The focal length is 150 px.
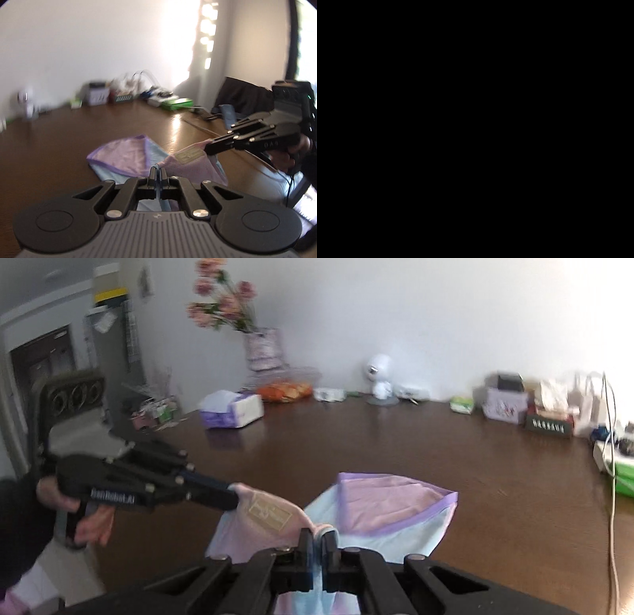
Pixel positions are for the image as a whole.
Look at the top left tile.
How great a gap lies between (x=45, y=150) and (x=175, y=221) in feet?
1.186

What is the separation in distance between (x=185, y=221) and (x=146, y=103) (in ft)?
2.065

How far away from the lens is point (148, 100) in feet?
2.161

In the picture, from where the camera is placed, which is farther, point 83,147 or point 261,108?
point 261,108

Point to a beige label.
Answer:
(190,155)

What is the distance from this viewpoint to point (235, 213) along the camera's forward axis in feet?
0.180

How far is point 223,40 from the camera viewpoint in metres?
1.028

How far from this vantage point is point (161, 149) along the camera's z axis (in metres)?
0.347

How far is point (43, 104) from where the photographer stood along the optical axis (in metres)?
0.477

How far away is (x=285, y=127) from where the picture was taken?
146mm

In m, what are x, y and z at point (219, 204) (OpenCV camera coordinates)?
(0.031, 0.036, 0.065)

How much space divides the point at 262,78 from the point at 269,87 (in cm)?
9.2

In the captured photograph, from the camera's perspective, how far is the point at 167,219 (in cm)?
5.4

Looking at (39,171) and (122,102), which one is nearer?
(39,171)

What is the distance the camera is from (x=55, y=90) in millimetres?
514

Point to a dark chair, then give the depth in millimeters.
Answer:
(244, 99), 829 millimeters

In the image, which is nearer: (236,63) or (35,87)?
(35,87)

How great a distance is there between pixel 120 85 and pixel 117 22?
328 mm

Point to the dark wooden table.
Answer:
(49, 151)

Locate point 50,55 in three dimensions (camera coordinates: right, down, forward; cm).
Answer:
(-45.5, -32.5, 43.2)
